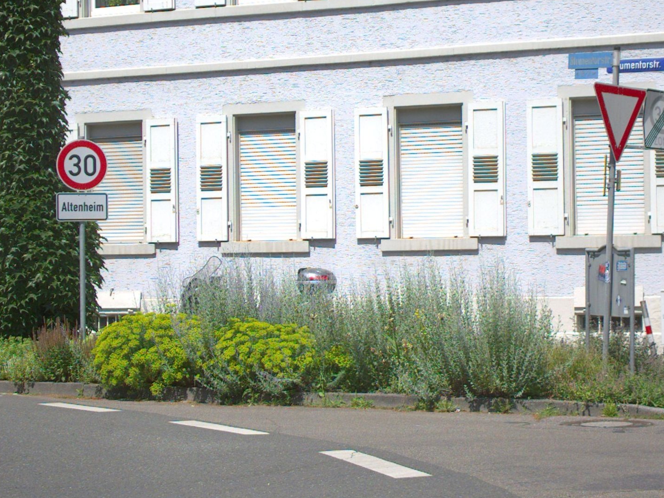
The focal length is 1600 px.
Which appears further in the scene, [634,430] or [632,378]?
[632,378]

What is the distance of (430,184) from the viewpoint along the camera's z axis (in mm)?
22983

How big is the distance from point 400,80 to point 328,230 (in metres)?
2.40

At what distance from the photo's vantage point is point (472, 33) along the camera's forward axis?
888 inches

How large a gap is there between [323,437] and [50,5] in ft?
28.9

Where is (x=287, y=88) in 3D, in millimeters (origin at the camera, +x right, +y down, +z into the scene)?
(-657, -2372, 23665)

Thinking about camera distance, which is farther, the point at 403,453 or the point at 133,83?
the point at 133,83

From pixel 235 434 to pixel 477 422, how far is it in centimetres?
250

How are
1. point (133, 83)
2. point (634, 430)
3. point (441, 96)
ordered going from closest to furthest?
1. point (634, 430)
2. point (441, 96)
3. point (133, 83)

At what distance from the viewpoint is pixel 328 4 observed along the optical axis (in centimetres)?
2335

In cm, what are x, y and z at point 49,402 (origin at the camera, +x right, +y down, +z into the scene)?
(-301, 163, 1696)

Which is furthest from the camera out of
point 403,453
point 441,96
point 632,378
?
point 441,96

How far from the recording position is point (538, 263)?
22227 millimetres

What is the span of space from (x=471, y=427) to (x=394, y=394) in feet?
7.15

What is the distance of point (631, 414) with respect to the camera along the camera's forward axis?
1433cm

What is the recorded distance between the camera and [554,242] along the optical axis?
2207 centimetres

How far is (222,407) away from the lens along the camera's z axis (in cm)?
1629

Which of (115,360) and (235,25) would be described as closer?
(115,360)

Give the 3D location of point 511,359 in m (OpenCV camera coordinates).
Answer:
(1.66, 1.02, 14.84)

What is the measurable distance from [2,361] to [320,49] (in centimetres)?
736

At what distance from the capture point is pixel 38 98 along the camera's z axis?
63.6 ft

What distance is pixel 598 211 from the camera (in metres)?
22.1

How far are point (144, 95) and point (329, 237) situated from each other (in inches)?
151
